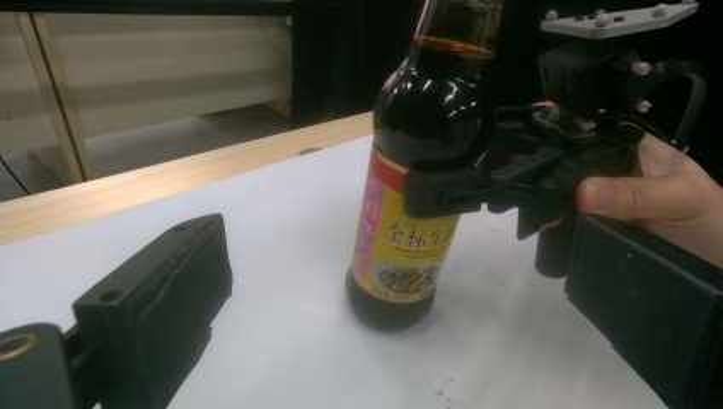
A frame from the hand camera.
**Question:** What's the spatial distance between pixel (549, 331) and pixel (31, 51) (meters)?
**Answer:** 1.413 meters.

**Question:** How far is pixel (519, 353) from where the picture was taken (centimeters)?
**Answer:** 26.2 centimeters.

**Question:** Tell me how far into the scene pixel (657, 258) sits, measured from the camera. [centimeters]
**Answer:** 7.0 centimeters.

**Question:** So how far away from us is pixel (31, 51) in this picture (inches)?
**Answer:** 40.8 inches.

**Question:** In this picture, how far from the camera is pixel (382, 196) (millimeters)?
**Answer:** 202 millimeters.

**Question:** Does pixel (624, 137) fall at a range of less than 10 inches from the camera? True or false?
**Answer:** True.

